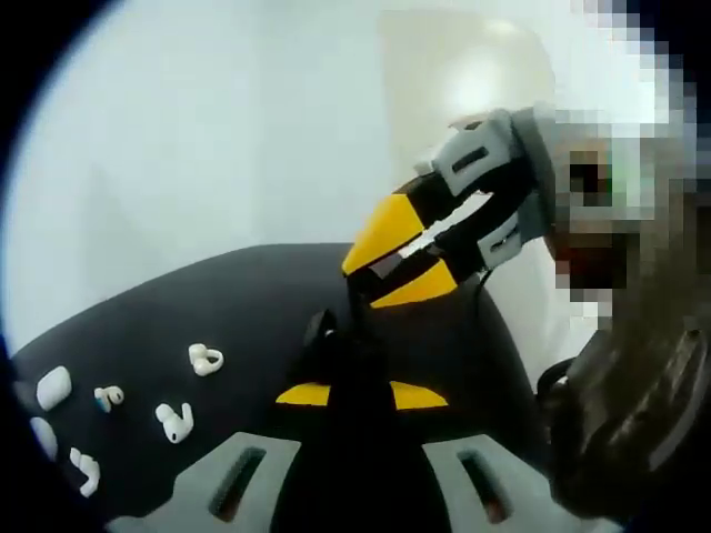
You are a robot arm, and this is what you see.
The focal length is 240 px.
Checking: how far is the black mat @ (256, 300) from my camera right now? about 27.3 cm
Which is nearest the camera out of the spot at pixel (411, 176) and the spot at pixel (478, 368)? the spot at pixel (478, 368)
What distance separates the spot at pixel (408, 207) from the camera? about 10.5 cm
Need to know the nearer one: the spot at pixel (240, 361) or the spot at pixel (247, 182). the spot at pixel (240, 361)
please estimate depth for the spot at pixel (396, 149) about 57.8 cm
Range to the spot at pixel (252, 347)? about 17.3 cm
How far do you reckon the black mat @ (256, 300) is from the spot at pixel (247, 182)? about 62.6 cm
